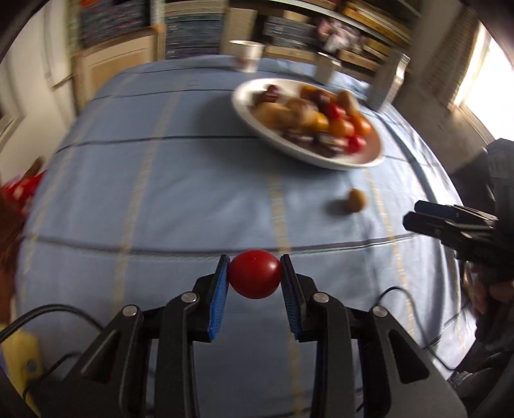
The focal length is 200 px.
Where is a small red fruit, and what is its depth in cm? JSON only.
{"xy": [254, 274], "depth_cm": 10.3}
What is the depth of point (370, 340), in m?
0.053
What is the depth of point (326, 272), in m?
0.179
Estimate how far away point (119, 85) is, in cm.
32.6
